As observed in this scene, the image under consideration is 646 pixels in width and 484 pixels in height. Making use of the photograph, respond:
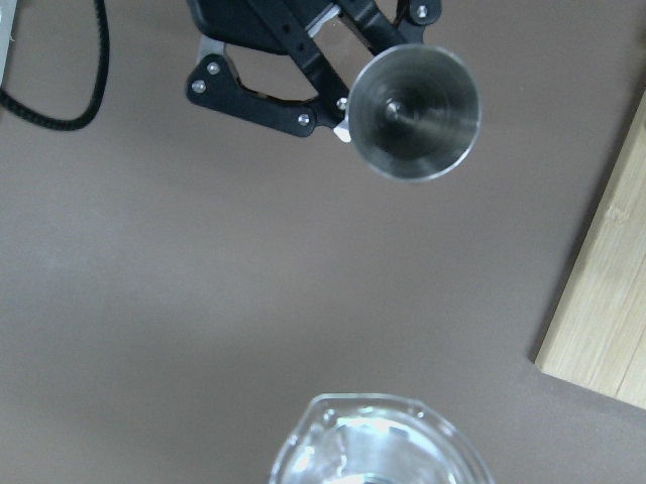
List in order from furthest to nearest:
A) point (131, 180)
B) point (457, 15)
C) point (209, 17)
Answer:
1. point (131, 180)
2. point (457, 15)
3. point (209, 17)

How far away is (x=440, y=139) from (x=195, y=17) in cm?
11.6

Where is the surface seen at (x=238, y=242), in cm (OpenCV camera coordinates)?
(-8.0, 0.2, 43.9)

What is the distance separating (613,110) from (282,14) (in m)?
0.323

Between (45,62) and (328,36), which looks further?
(45,62)

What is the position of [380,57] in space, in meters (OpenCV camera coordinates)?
(0.019, -0.063, 0.160)

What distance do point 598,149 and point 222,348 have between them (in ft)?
1.239

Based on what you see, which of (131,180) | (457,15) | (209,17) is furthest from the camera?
(131,180)

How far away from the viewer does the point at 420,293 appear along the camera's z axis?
0.420 m

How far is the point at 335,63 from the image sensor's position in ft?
1.363

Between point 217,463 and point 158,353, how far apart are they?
0.401 feet

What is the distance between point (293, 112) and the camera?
21.1 cm

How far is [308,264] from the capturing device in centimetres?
43.2

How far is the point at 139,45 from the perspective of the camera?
1.438 ft

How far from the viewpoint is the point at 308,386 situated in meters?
0.440

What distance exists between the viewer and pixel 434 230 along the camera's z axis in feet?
1.359

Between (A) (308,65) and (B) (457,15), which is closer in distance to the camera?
(A) (308,65)

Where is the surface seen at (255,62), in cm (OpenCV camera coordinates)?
(-6.2, -16.3, 42.5)

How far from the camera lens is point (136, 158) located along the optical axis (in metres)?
0.446

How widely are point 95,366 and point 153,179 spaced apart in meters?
0.197

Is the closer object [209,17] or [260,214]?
[209,17]

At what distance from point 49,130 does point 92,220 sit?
0.097 metres

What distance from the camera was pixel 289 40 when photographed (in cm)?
19.7
